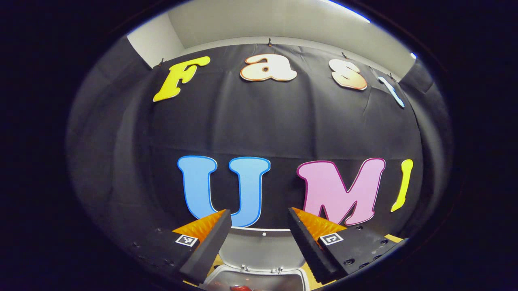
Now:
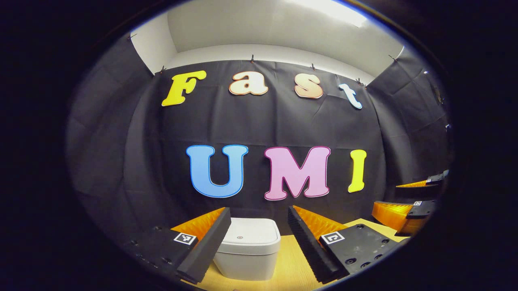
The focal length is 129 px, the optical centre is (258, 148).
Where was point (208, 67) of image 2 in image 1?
[213, 53]
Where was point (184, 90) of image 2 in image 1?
[181, 80]
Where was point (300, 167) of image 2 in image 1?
[347, 189]
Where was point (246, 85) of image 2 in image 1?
[264, 68]
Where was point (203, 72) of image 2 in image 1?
[206, 58]
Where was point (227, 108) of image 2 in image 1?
[237, 99]
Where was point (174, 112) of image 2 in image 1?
[166, 108]
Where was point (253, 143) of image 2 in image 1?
[279, 154]
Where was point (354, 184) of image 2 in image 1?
[397, 202]
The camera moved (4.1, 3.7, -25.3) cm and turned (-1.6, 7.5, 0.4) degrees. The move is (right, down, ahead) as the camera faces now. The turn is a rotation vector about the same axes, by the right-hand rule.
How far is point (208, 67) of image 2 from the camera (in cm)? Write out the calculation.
Same point in image 1: (213, 53)
Lens distortion: too large to triangulate
Depth ≈ 68.6 cm
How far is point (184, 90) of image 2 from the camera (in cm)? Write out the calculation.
Same point in image 1: (181, 80)
Lens distortion: too large to triangulate
Depth ≈ 66.0 cm
